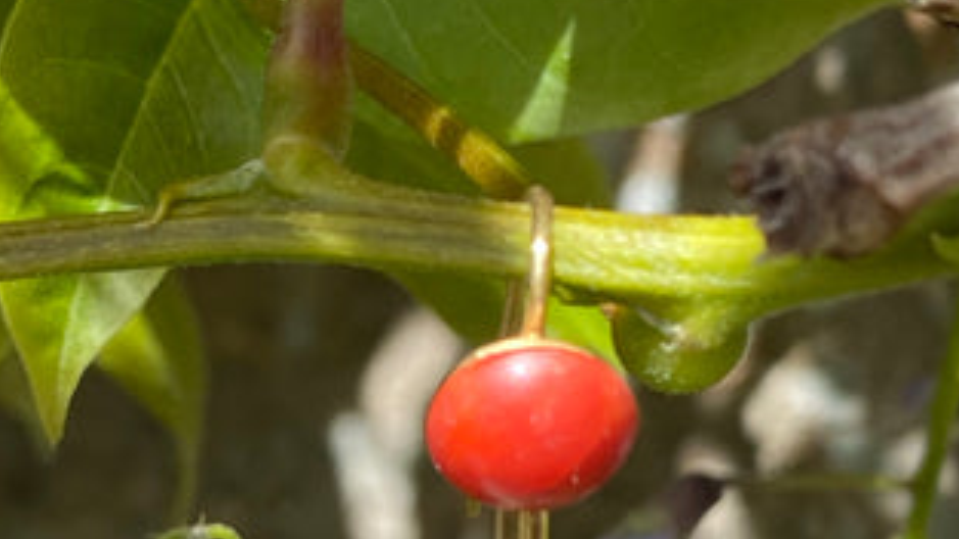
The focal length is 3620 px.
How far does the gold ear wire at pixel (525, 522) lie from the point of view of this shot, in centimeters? Roughly 18.7 centimeters.
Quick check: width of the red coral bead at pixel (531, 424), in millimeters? 10 millimeters
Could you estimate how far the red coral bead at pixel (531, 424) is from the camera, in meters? I'd estimate 0.180 meters.
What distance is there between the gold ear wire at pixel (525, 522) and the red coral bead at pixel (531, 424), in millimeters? Roughly 9 millimeters.
